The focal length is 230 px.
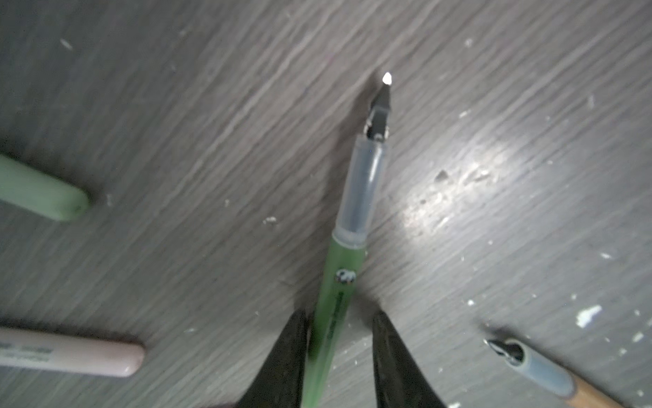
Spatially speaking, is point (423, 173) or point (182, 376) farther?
point (182, 376)

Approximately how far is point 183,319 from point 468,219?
0.117m

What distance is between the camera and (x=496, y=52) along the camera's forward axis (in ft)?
0.198

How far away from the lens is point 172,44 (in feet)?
0.209

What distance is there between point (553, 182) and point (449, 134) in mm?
40

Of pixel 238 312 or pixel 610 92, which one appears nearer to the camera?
pixel 610 92

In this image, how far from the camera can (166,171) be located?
0.077 metres

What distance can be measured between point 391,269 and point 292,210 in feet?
0.139

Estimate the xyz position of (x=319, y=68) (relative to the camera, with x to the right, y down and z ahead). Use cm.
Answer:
(-0.2, -3.6, 6.4)

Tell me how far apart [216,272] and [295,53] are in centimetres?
7.6

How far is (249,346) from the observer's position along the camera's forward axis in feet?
0.348

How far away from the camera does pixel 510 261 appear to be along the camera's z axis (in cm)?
8.5

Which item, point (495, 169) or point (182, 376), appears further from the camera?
point (182, 376)

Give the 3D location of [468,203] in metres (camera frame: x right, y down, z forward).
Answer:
(0.048, 0.000, 0.077)

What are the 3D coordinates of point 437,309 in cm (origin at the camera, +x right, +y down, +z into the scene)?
(4.5, 4.0, 9.4)

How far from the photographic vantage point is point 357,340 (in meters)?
0.102

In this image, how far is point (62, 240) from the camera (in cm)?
8.9

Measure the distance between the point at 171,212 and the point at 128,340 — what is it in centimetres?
6.5

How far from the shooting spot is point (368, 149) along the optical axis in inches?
2.52

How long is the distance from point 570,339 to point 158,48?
181 millimetres

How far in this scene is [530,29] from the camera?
0.058 meters
